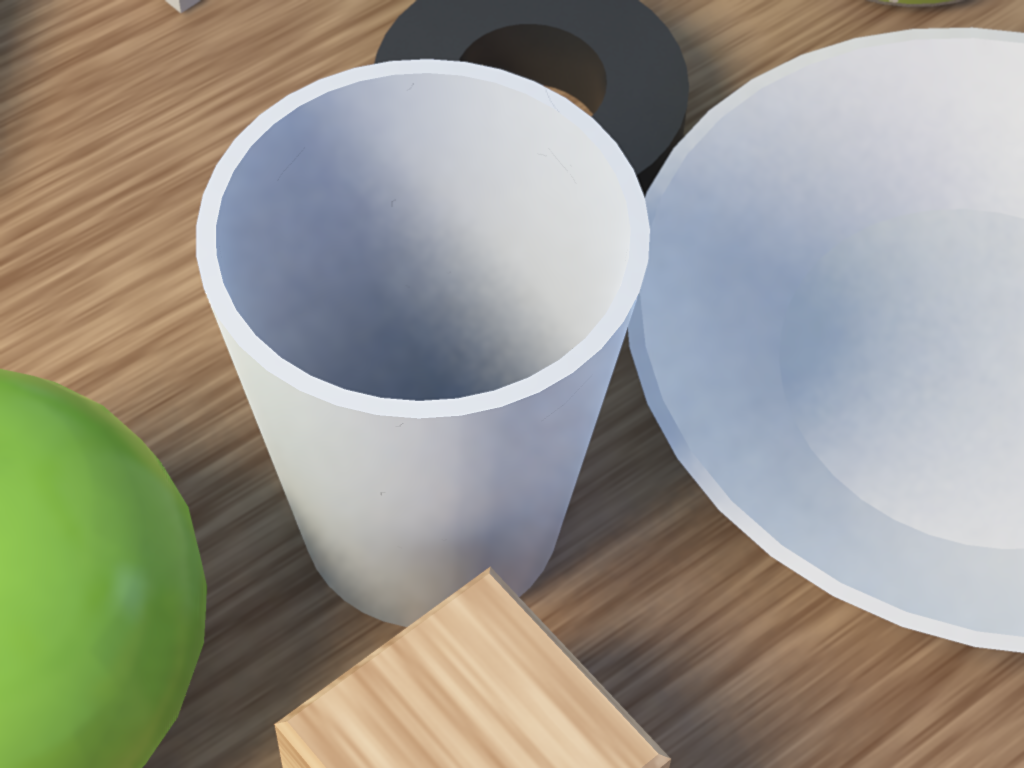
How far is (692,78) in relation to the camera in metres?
0.449

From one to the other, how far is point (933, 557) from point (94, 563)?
0.157 meters

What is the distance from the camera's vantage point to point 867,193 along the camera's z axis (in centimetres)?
42.2

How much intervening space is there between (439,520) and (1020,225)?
0.530 ft

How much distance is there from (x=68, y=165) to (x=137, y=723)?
6.20 inches

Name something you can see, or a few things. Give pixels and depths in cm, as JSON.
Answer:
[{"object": "cup", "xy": [424, 297], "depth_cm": 37.0}]

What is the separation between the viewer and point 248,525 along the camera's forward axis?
38.3cm

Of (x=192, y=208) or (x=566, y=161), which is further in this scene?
(x=192, y=208)

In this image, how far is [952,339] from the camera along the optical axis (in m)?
0.406

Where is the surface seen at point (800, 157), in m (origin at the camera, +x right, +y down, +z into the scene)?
(0.060, -0.047, 0.418)

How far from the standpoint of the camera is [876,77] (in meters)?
0.422

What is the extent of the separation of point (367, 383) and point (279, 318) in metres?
0.039

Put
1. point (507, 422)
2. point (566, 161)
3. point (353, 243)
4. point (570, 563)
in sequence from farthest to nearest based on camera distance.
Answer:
point (570, 563), point (353, 243), point (566, 161), point (507, 422)

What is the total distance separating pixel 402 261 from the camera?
363 mm

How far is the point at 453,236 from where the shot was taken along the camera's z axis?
1.175 ft

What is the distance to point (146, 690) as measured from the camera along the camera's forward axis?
31.5 centimetres

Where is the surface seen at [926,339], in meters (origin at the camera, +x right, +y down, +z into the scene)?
(0.083, -0.009, 0.406)

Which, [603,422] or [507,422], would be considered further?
[603,422]
